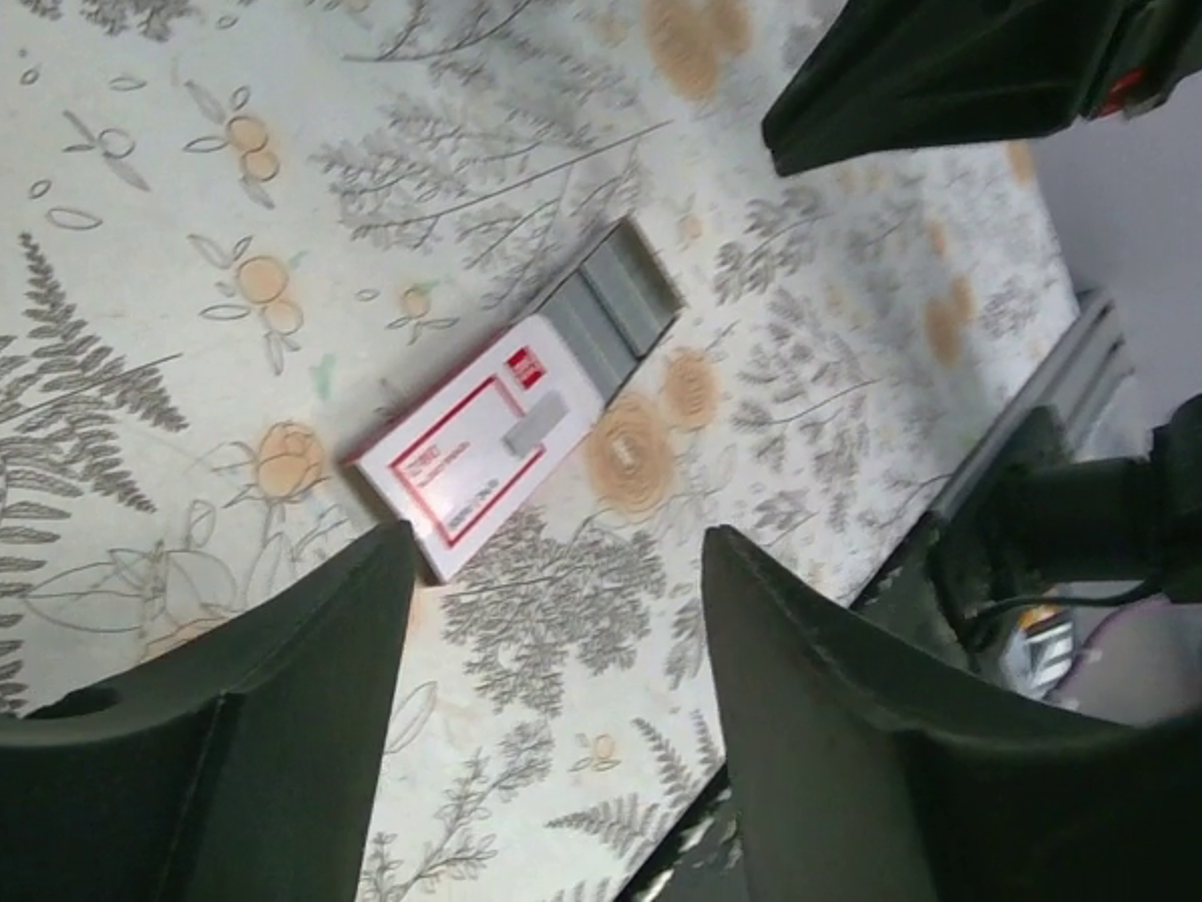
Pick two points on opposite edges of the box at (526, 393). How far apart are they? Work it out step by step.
Actual size ≈ 3.8 cm
Endpoints: (486, 346), (573, 447)
Size in pixels = √((573 - 486)² + (447 - 346)²) = 133 px
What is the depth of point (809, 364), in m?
0.365
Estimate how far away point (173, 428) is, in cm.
18.6
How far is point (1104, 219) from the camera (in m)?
0.658
